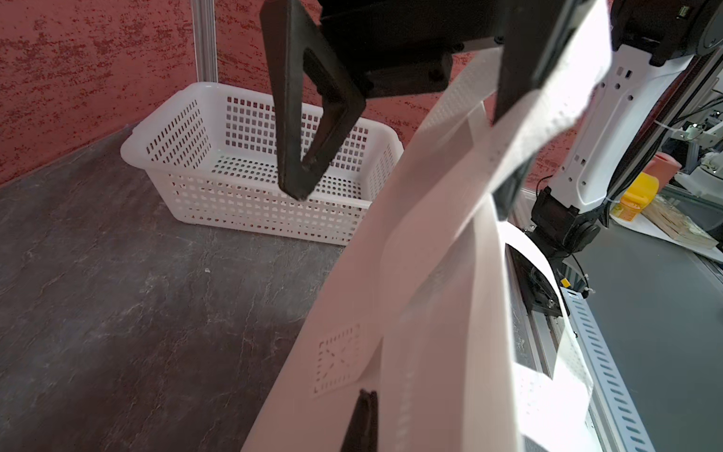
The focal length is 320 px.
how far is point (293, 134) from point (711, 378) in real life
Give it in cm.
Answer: 69.0 centimetres
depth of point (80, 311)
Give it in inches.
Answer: 13.1 inches
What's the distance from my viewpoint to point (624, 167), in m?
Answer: 0.387 metres
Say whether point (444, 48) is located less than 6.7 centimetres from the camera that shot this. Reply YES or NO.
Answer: NO
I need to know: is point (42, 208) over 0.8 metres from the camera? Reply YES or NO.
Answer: NO
